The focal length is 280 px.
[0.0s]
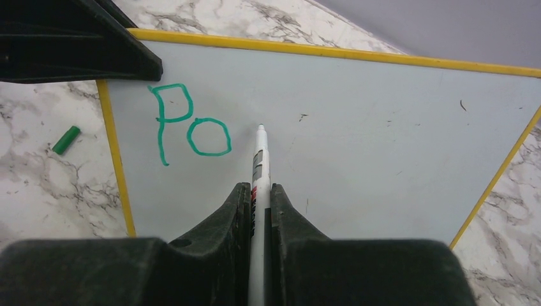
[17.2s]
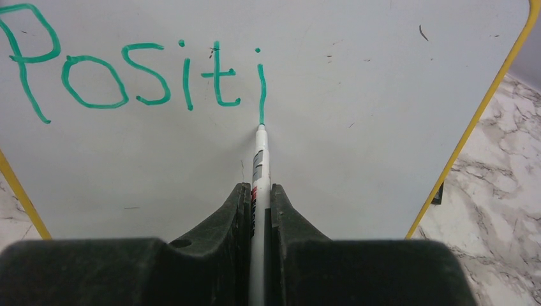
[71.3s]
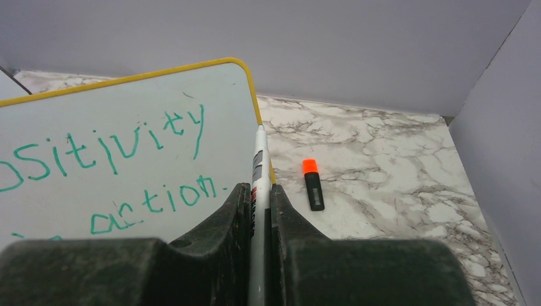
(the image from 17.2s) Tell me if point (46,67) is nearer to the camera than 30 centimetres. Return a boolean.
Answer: true
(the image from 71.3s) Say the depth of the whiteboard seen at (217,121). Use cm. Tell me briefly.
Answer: It's about 33.7 centimetres away.
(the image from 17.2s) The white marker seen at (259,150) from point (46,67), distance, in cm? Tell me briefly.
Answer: roughly 12.5 centimetres
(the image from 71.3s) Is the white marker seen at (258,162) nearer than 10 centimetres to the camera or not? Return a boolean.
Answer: false
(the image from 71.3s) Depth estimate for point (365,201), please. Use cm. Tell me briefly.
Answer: 49.0 centimetres from the camera.
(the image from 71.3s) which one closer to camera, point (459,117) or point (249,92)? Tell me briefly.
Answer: Point (249,92) is closer.
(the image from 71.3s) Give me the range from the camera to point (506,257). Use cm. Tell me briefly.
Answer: I'd estimate 44.9 centimetres.
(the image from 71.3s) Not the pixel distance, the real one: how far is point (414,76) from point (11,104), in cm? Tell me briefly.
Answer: Best guess: 67.6 centimetres.
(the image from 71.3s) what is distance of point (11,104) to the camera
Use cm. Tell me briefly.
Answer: It's 27.1 centimetres away.
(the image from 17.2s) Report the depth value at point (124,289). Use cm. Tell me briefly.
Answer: About 3.0 centimetres from the camera.
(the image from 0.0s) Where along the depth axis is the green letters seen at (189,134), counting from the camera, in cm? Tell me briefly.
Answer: It's 20.2 centimetres away.
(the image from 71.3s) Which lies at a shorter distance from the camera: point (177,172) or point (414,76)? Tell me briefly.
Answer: Point (177,172), by the look of it.
